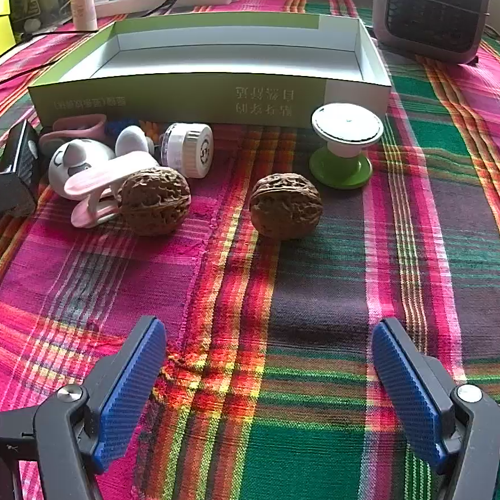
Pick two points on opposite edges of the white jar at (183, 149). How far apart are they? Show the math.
Real size ≈ 2.6 cm
Endpoints: (160, 148), (213, 152)
Apparent size = √((213 - 160)² + (152 - 148)²) = 53 px
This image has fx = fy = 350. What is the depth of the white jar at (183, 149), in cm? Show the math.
Distance from the camera = focal length · real size / apparent size = 350 · 2.6 / 53 = 17.2 cm
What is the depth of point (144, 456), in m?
0.091
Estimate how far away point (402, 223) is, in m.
0.156
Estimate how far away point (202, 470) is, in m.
0.090
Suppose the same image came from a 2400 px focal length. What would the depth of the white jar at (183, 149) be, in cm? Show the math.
Distance from the camera = focal length · real size / apparent size = 2400 · 2.6 / 53 = 117.7 cm
